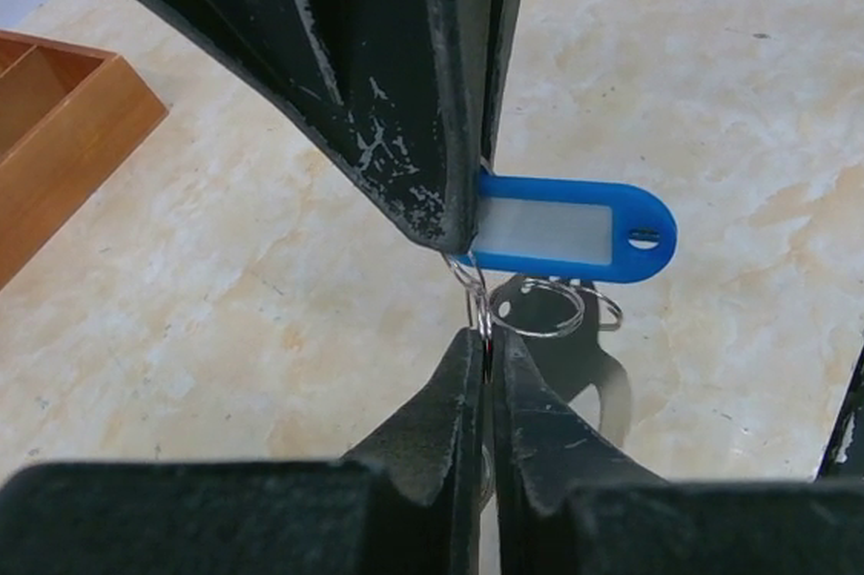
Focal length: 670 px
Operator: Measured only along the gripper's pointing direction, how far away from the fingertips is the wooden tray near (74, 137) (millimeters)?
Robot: 222 millimeters
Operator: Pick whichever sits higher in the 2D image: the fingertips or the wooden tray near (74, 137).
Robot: the wooden tray near (74, 137)
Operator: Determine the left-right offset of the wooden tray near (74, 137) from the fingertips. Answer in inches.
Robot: 9.6 inches left
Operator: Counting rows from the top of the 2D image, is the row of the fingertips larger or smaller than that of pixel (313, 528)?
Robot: smaller
